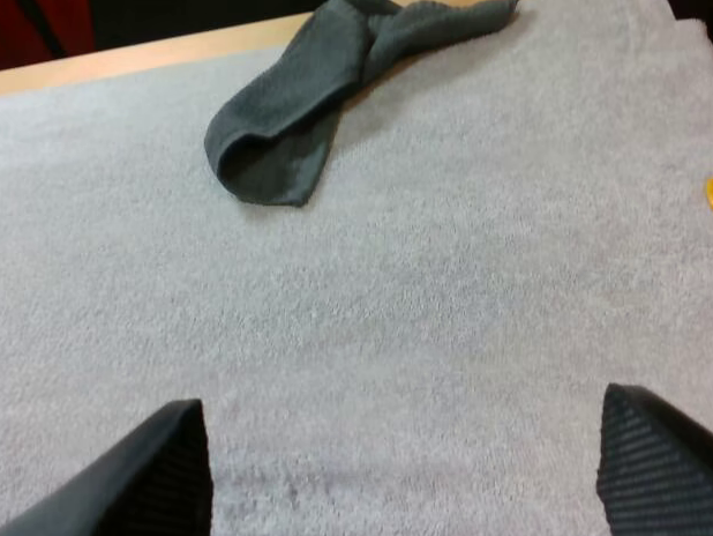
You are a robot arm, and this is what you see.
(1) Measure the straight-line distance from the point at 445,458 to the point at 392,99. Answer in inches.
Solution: 13.3 in
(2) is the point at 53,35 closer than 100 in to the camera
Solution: Yes
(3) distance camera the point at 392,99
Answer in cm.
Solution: 59.8 cm
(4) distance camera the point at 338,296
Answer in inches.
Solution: 18.0 in
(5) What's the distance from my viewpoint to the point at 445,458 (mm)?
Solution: 361 mm
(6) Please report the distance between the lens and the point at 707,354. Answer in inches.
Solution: 14.5 in
